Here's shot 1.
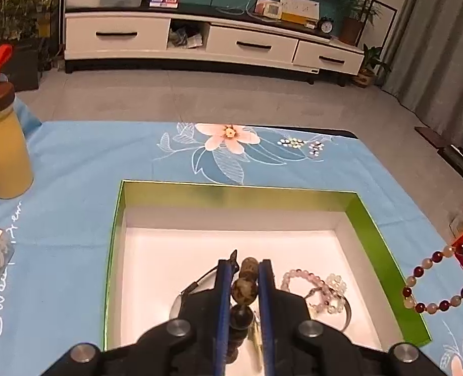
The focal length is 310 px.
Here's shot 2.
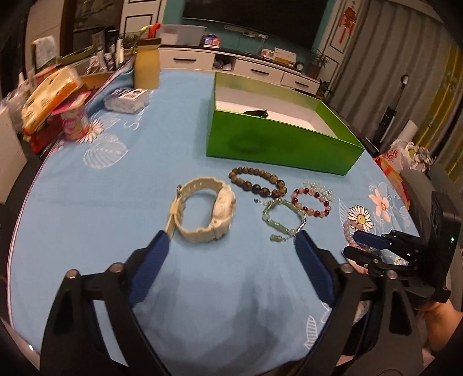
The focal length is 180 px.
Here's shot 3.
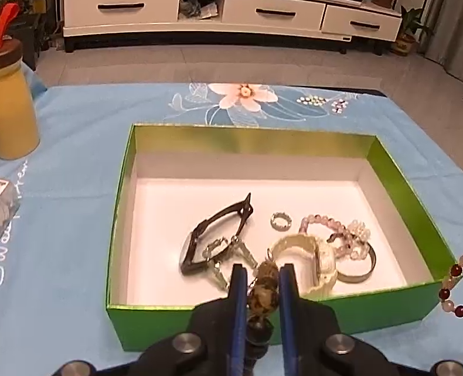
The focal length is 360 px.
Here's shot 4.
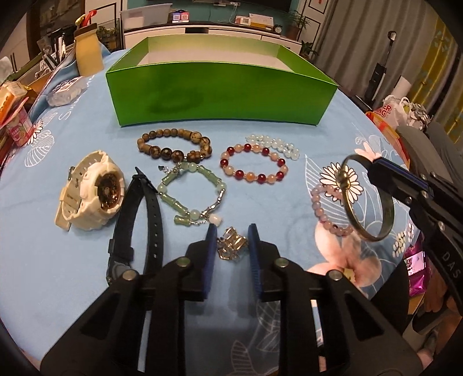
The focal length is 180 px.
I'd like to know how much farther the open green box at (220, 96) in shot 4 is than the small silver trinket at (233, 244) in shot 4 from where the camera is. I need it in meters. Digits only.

0.052

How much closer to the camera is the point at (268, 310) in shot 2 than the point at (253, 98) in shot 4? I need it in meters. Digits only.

0.053

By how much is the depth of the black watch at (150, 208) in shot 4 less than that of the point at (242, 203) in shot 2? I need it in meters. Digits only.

0.085

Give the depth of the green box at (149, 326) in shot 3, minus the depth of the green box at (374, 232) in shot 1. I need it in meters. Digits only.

-0.096

